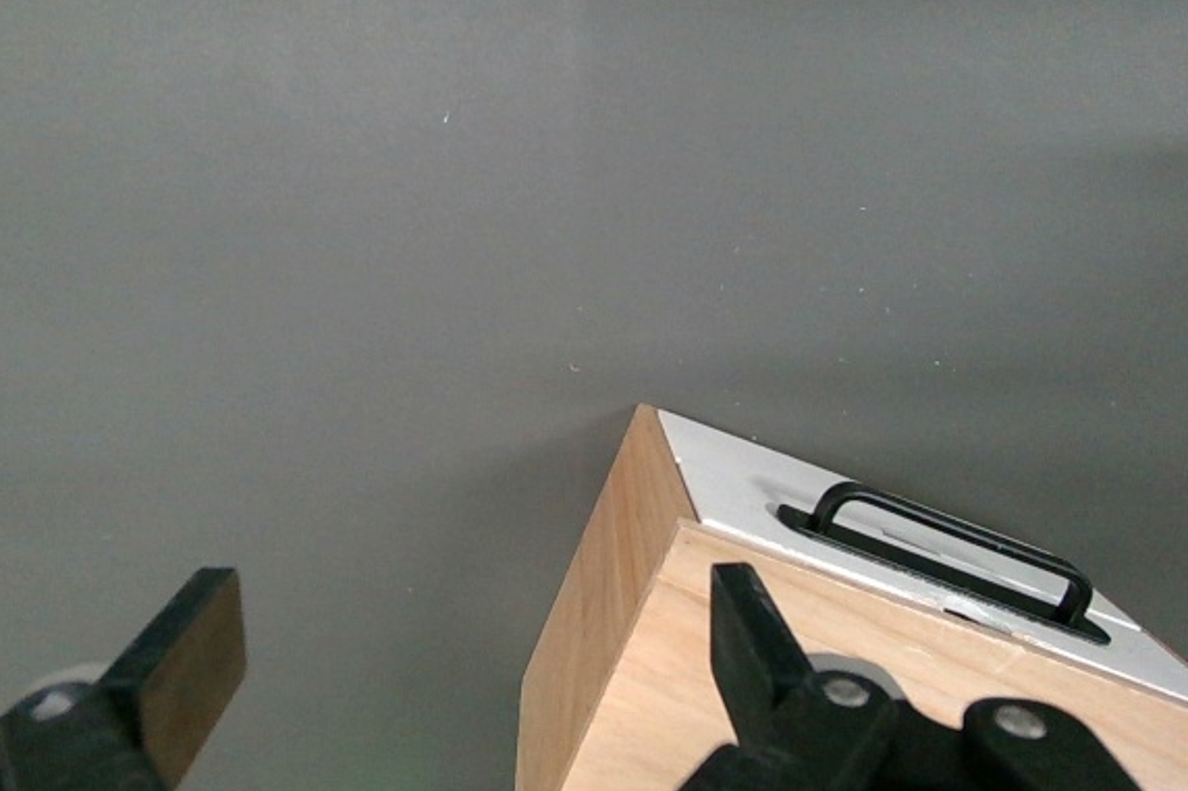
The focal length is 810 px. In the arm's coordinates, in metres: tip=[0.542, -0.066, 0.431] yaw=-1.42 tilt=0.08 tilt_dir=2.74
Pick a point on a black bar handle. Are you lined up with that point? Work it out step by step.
Black bar handle: at (1070, 611)
Going straight down, the gripper lands at: (542, 304)
Gap right in the picture: about 0.296 m
Gap up in the picture: about -0.153 m
Picture right, in the arm's axes = (cos(yaw), sin(yaw)) = (cos(-1.42), sin(-1.42)) = (0.150, -0.989)
Picture up, in the arm's axes = (-sin(yaw), cos(yaw)) = (0.989, 0.150)
Move = gap right * picture right + gap up * picture up = 0.296 * (0.150, -0.989) + (-0.153) * (0.989, 0.150) = (-0.107, -0.316) m
Goal = tip + move = (0.542, -0.066) + (-0.107, -0.316) = (0.435, -0.382) m
Length of the move = sqrt((-0.107)^2 + (-0.316)^2) = 0.334 m
Lined up (within 0.02 m)? 0.334 >= 0.02, so no
